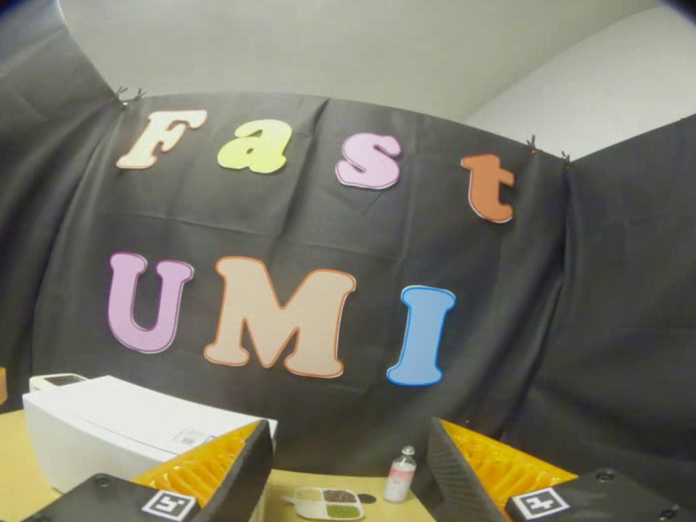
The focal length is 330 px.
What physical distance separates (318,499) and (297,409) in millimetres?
287

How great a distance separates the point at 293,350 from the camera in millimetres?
785

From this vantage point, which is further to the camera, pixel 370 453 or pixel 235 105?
pixel 235 105

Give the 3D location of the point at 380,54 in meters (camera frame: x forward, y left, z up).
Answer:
(1.658, -0.198, 1.554)

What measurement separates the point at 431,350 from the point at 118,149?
1323 millimetres

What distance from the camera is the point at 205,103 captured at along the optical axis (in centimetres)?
97.1

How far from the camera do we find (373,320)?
834 millimetres

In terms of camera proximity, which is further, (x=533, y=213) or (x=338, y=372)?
(x=533, y=213)

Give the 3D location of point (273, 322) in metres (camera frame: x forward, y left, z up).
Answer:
(0.795, 0.193, -0.179)

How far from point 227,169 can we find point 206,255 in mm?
312

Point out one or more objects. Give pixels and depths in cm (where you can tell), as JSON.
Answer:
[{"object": "bottle", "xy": [400, 474], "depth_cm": 59.7}, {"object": "microwave", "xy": [134, 432]}, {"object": "food", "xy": [330, 503], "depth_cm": 54.3}]

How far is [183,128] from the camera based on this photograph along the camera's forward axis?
3.044 feet

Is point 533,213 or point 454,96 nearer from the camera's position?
point 533,213

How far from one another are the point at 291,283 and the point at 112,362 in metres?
0.621

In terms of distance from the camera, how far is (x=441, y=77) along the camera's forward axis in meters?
1.786

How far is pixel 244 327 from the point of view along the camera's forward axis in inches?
30.94

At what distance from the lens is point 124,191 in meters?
0.842

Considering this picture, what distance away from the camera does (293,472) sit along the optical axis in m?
0.689
